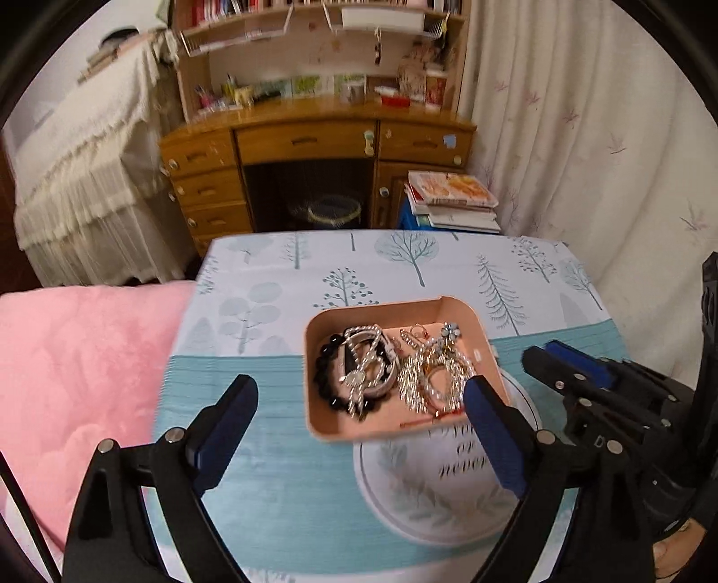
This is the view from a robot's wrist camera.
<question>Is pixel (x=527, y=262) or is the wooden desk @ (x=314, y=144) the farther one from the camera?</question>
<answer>wooden desk @ (x=314, y=144)</answer>
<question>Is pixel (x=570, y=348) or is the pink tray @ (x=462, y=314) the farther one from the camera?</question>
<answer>pink tray @ (x=462, y=314)</answer>
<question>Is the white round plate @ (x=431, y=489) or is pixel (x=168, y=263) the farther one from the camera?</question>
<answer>pixel (x=168, y=263)</answer>
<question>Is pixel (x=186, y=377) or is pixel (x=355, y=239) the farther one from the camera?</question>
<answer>pixel (x=355, y=239)</answer>
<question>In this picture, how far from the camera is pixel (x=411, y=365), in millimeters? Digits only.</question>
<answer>262</answer>
